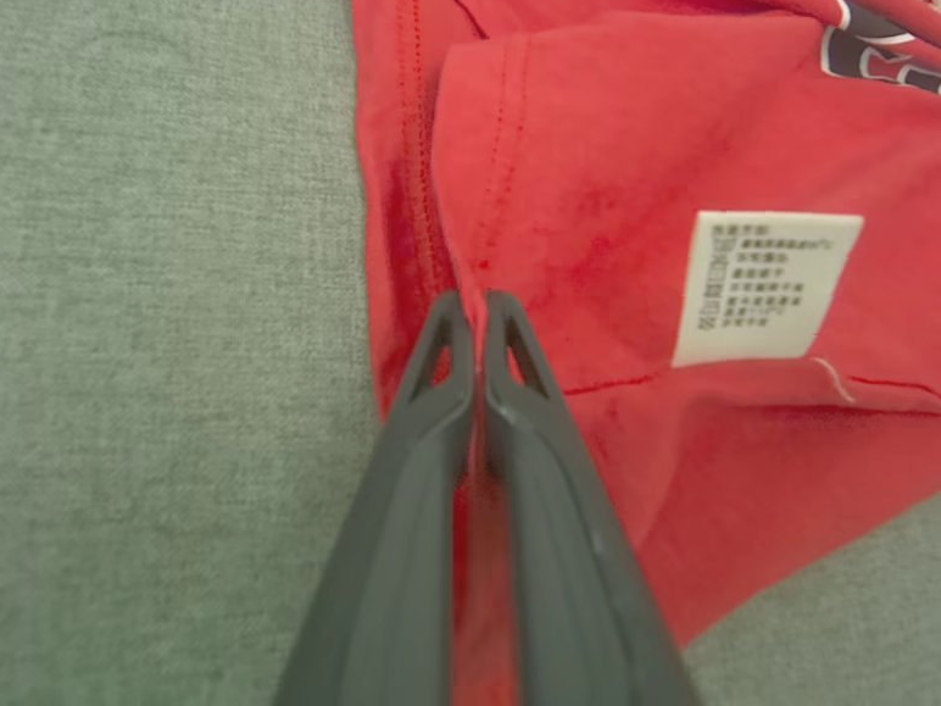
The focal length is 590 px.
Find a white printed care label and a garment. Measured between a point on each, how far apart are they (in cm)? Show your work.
White printed care label: pixel (770, 256), depth ≈ 10.3 cm
Garment: pixel (678, 61), depth ≈ 15.3 cm
Gap across the image ≈ 5.5 cm
Depth gap = 15.3 - 10.3 = 5.0 cm
Straight-line distance = √(gap across the image² + depth gap²) = √(5.5² + 5.0²) = 7.4 cm
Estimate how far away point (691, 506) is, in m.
0.126
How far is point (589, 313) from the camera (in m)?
0.133
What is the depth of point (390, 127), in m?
0.132
